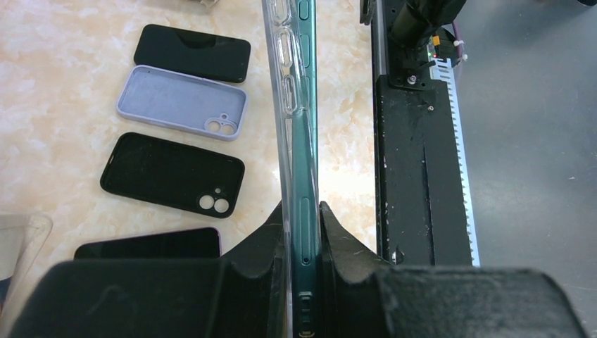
Looking through the camera, the spot at column 300, row 132 is about 9.2 centimetres away.
The spot at column 55, row 192 appears at a camera distance of 33.2 centimetres.
Straight-line distance, the spot at column 461, row 185 to the spot at column 300, row 132: 40.5 centimetres.
